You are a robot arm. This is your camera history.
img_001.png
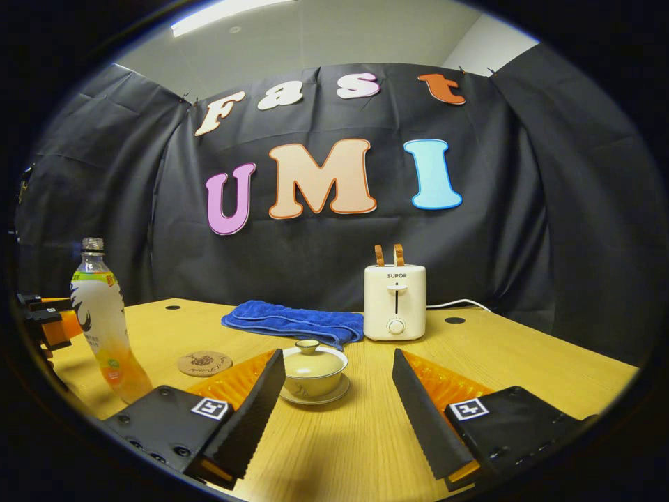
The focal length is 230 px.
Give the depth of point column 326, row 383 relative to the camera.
Estimated at 0.193 metres.
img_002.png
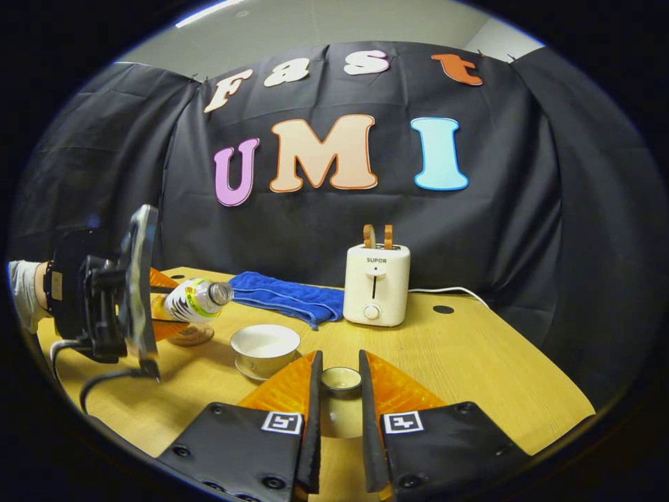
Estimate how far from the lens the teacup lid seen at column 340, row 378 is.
Close to 0.112 metres.
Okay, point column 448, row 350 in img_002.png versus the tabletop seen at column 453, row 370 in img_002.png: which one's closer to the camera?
The tabletop seen at column 453, row 370 in img_002.png, I think.
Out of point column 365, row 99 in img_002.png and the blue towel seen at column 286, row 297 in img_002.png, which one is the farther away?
Point column 365, row 99 in img_002.png is further.
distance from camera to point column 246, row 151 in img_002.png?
Its depth is about 0.807 metres.
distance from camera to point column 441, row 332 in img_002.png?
I'd say 0.375 metres.
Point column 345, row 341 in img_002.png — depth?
About 0.364 metres.
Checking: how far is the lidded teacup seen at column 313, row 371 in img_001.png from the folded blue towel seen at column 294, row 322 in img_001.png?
Close to 0.288 metres.
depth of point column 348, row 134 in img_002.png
About 0.684 metres.
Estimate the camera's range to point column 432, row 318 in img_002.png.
I'd say 0.455 metres.
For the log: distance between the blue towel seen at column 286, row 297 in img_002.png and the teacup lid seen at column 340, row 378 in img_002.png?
I'd say 0.408 metres.
